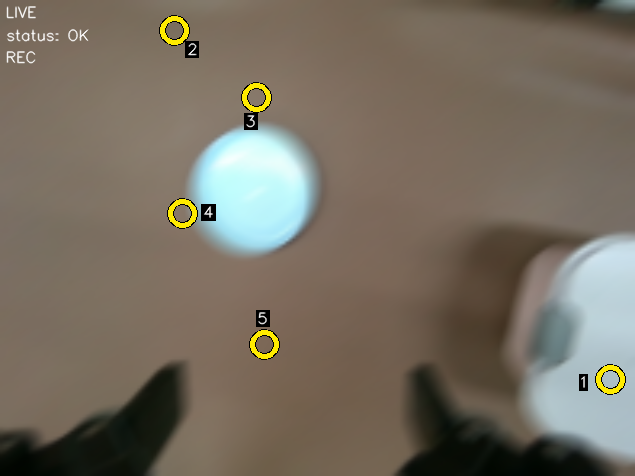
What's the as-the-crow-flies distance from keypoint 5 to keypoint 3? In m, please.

0.382 m

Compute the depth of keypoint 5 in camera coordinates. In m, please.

0.613 m

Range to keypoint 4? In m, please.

0.607 m

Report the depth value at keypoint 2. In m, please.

0.579 m

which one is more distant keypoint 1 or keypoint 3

Keypoint 3

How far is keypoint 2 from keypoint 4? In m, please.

0.278 m

